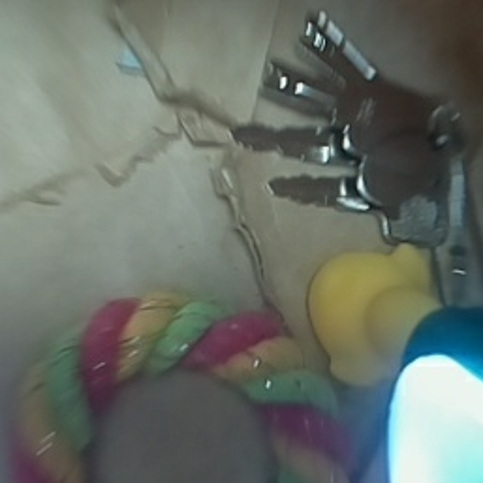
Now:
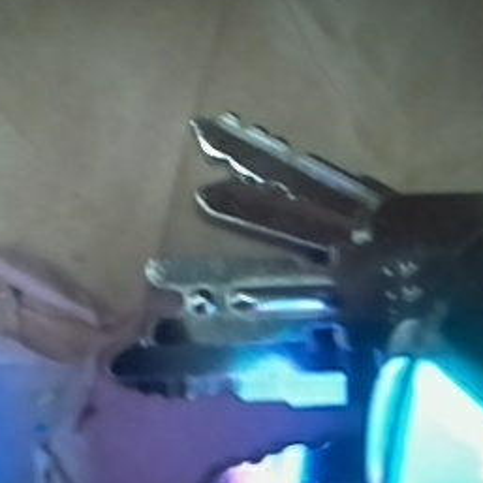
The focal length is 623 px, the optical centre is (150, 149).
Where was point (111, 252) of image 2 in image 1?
[237, 98]
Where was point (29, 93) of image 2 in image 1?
[199, 30]
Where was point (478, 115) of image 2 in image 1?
[399, 35]
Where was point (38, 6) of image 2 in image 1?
out of view
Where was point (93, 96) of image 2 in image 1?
[226, 31]
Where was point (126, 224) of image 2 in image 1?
[243, 86]
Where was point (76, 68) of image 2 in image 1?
[218, 19]
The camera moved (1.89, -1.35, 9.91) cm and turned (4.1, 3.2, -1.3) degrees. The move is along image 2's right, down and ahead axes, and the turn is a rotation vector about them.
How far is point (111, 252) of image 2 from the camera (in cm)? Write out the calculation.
In image 1: (237, 98)
Lens distortion: small
With the camera's turn undone = (237, 98) rotated by (-4.1, -3.2, 1.3) degrees = (202, 144)
Shift in y = 144 − 252 = -108 px
Pixels from centre = 144 − 149 = -5 px
Depth = (focal length × move down − pixels from centre × move ahead) ÷ shift = (623 × (-1.35) − (-5) × 9.91) ÷ (-108) = (-841.05 − (-49.55)) ÷ (-108) = -791.5 ÷ (-108) = 7.3 cm
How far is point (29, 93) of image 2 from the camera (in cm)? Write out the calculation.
In image 1: (199, 30)
Lens distortion: small
With the camera's turn undone = (199, 30) rotated by (-4.1, -3.2, 1.3) degrees = (166, 77)
Shift in x = 166 − 29 = 137 px
Pixels from centre = 166 − 150 = 16 px
Depth = (focal length × move right − pixels from centre × move ahead) ÷ shift = (623 × 1.89 − 16 × 9.91) ÷ 137 = (1177.47 − 158.56) ÷ 137 = 1018.91 ÷ 137 = 7.4 cm
